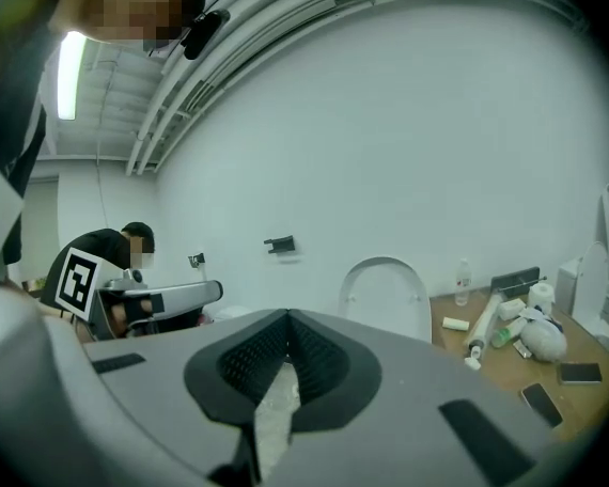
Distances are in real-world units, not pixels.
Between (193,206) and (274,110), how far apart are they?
1.245 meters

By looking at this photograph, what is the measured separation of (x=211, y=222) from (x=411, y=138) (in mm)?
1608

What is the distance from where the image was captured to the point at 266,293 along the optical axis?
46.98 inches

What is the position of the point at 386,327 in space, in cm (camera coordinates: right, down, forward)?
(33.1, 34.0, 58.4)

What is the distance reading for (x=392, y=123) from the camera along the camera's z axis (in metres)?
0.625

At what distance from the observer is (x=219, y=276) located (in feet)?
4.715

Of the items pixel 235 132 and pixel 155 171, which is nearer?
pixel 235 132

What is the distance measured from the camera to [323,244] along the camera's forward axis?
36.24 inches

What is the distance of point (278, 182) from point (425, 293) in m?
0.948

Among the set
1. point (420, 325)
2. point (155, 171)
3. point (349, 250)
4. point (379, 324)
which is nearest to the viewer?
point (420, 325)

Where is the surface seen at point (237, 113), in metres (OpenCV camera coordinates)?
(-0.526, -1.047, 0.997)

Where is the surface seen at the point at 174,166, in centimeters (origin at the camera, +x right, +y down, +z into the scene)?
(-164.5, -97.4, 153.6)

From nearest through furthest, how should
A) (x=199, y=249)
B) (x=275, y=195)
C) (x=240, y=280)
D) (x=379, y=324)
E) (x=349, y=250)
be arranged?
(x=379, y=324) < (x=349, y=250) < (x=275, y=195) < (x=240, y=280) < (x=199, y=249)

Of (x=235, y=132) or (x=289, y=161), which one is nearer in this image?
(x=289, y=161)

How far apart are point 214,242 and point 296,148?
111.0 cm

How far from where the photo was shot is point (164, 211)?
1.831m

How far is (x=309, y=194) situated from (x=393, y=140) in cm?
52.9

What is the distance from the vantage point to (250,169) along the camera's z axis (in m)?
1.040

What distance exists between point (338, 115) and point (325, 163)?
0.286m

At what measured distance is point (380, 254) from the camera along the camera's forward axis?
790 millimetres

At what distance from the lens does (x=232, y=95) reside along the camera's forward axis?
984 millimetres

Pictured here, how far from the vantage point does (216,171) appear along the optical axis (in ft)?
3.942

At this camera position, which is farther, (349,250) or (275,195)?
(275,195)
